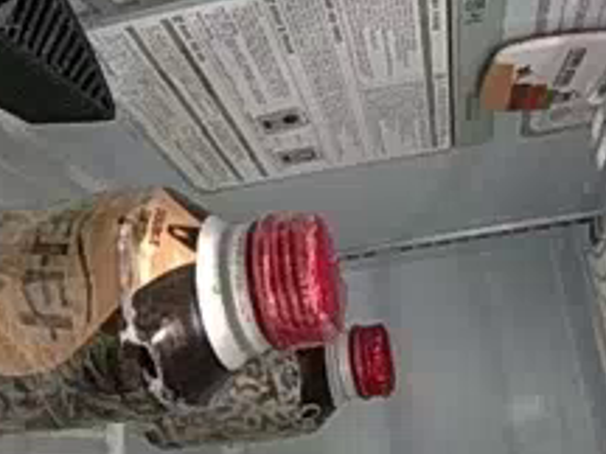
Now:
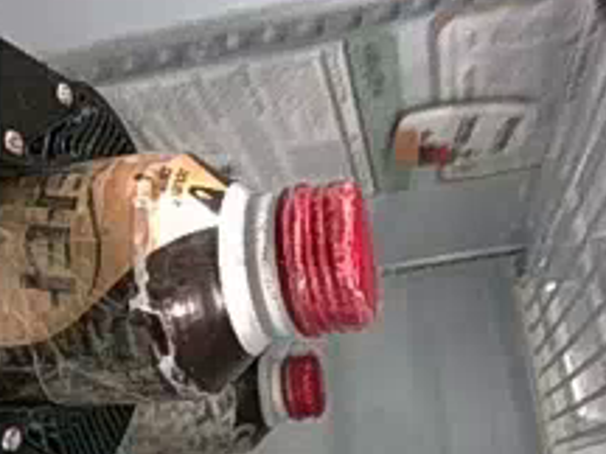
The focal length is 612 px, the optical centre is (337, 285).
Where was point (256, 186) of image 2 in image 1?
[320, 141]
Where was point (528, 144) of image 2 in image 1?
out of view
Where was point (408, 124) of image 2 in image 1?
[505, 58]
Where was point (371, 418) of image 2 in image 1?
[429, 399]
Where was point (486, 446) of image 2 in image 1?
[556, 430]
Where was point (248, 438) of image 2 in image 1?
[312, 418]
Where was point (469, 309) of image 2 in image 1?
[535, 282]
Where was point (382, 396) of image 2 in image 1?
[441, 375]
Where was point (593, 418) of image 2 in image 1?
out of view
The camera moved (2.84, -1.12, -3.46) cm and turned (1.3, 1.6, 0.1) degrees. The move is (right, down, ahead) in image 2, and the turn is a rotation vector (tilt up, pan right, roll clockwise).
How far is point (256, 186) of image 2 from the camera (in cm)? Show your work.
Same point in image 1: (320, 141)
Lens distortion: small
Corrected for the turn = (320, 141) rotated by (-1.3, -1.6, -0.1) degrees = (303, 155)
Shift in x = 303 - 256 = 47 px
Pixels from centre = 303 - 337 = -34 px
Depth = (focal length * move right - pixels from centre * move ahead) / shift = (612 * 2.84 - (-34) * (-3.46)) / 47 = (1738.08 - 117.64) / 47 = 1620.44 / 47 = 34.5 cm
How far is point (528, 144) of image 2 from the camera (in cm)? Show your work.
Same point in image 1: out of view, so can't triangulate
Depth ≈ 31.6 cm
